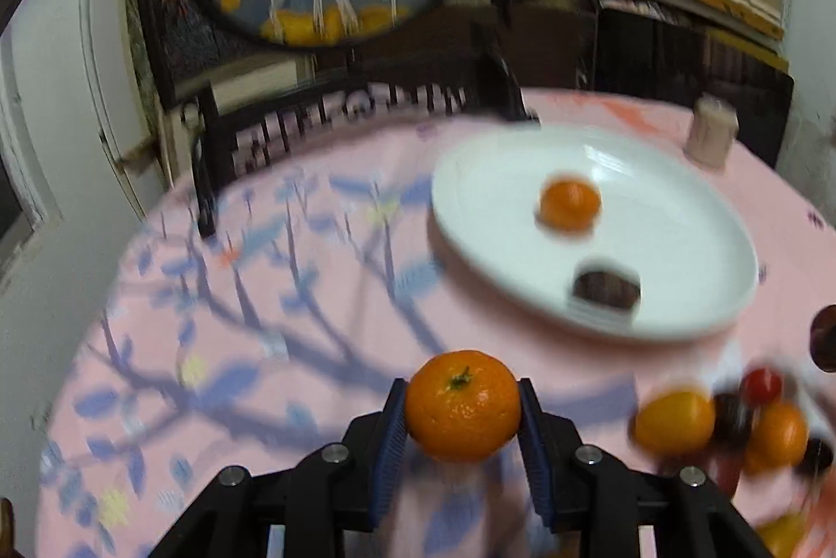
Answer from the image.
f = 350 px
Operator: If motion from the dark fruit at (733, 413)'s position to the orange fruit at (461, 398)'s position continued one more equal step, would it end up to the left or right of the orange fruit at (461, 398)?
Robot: left
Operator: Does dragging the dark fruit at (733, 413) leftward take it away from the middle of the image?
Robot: no
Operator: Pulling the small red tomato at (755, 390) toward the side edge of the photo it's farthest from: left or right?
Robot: left
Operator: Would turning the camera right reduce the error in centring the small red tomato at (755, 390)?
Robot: yes
